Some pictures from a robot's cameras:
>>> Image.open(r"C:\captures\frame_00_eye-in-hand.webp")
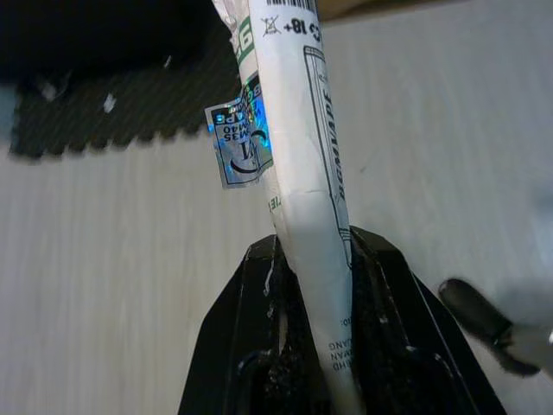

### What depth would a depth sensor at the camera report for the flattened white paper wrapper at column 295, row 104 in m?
0.068

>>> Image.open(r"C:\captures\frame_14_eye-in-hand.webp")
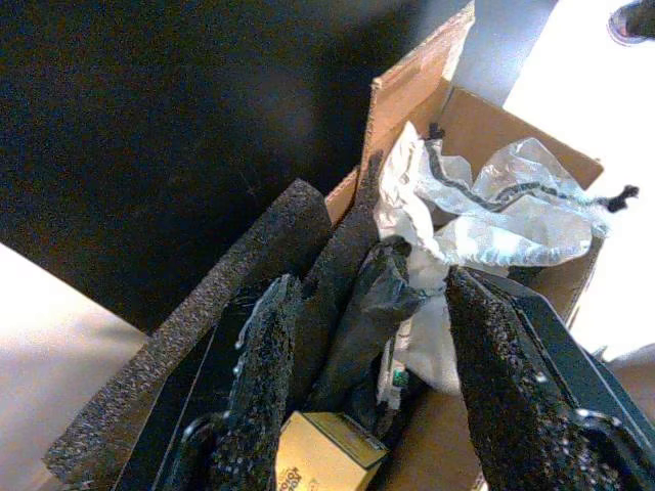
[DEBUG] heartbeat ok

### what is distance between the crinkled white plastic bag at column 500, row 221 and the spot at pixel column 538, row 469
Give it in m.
0.306

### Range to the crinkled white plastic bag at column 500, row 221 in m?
0.341

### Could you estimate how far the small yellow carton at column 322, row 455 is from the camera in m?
0.341

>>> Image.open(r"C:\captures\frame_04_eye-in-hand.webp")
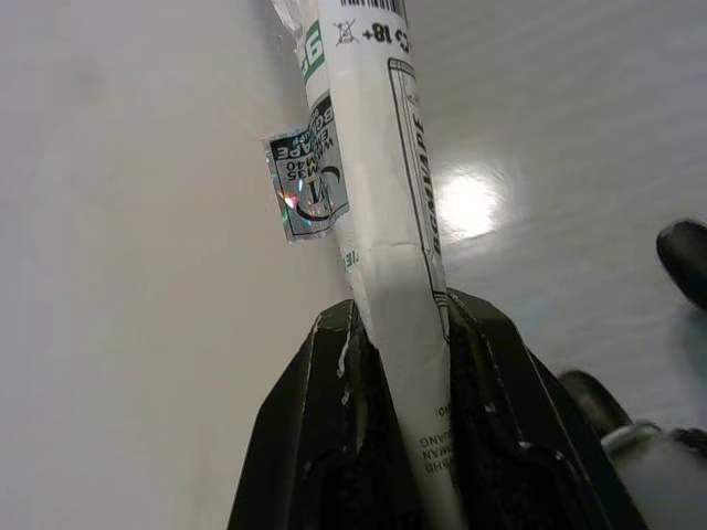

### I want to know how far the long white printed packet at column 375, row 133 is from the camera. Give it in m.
0.066

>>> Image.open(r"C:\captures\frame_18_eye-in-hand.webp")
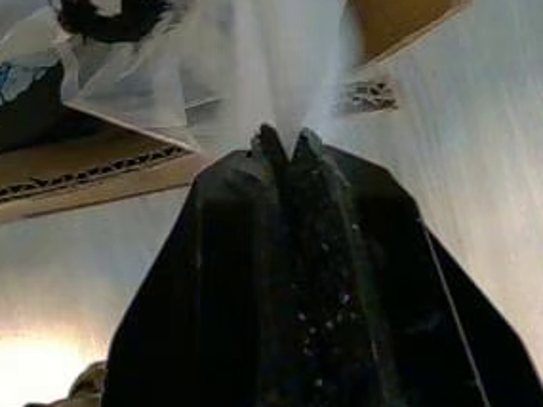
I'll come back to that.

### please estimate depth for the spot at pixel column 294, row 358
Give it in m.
0.067

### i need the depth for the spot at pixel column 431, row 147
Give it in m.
0.662

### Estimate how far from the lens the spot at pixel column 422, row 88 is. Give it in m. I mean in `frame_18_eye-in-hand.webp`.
0.663

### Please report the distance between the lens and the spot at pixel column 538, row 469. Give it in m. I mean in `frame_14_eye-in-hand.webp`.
0.060

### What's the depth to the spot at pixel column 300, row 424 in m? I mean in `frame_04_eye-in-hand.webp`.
0.060

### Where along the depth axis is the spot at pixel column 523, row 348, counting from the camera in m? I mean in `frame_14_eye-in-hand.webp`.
0.070

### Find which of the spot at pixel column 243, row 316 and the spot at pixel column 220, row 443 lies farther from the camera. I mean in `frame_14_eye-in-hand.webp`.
spot at pixel column 243, row 316

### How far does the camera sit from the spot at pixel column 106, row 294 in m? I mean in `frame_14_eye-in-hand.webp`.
0.222

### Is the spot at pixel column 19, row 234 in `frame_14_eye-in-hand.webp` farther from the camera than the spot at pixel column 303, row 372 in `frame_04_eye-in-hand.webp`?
Yes.

